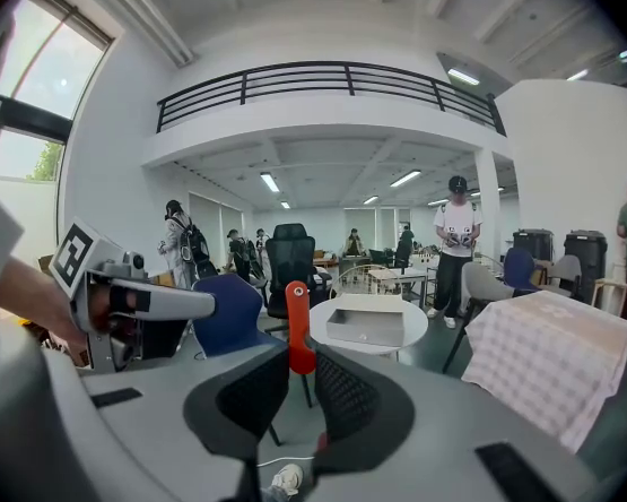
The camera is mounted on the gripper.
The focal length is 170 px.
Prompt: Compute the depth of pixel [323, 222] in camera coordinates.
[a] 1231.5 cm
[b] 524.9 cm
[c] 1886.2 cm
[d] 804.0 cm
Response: [b]

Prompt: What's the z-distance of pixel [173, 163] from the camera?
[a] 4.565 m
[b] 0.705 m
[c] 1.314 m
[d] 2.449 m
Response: [d]

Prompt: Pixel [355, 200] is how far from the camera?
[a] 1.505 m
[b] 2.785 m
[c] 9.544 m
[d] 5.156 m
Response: [d]

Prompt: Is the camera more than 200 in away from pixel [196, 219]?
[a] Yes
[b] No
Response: [b]

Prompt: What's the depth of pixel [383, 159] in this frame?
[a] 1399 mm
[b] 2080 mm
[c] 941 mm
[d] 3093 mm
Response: [d]

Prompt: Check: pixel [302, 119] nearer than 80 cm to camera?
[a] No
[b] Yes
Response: [a]

